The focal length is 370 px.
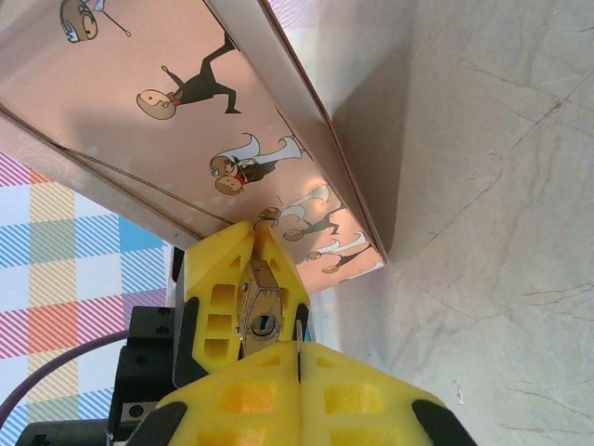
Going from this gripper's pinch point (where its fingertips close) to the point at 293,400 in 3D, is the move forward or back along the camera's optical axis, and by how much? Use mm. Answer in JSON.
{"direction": "back", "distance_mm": 28}

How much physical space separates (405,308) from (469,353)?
0.224ft

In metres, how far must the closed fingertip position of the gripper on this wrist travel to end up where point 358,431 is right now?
0.036

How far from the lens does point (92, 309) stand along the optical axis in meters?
0.725

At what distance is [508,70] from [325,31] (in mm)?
244

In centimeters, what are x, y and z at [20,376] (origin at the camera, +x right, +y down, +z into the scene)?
(-50.9, 28.5, 67.7)

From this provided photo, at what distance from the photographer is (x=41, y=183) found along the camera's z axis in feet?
2.549

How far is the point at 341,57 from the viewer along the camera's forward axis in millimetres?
318

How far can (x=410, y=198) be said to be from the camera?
233 millimetres

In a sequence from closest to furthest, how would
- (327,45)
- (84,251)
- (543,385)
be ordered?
(543,385), (327,45), (84,251)

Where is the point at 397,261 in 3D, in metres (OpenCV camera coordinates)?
(0.075, 0.027, 0.261)

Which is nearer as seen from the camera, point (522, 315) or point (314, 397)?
point (314, 397)

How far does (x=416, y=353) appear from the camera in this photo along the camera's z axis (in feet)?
0.820

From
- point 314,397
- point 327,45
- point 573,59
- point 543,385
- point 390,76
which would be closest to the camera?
point 314,397

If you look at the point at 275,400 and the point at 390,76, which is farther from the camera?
the point at 390,76

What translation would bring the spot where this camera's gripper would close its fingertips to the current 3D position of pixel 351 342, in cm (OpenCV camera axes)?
(6.1, 9.1, 29.5)

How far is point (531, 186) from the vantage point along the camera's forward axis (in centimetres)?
14.1

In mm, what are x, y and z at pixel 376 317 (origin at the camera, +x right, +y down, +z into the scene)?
(72, 80, 312)

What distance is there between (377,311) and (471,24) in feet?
0.720

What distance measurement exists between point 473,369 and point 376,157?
6.09 inches

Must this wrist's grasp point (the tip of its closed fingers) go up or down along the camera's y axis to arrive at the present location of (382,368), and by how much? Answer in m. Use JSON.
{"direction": "down", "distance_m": 0.089}

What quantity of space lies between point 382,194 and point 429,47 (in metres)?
0.106

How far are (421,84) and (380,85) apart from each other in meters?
0.054

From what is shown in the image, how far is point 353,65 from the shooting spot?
0.296 metres

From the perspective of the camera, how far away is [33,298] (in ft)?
2.348

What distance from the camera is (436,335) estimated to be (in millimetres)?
222

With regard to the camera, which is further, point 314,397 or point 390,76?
point 390,76
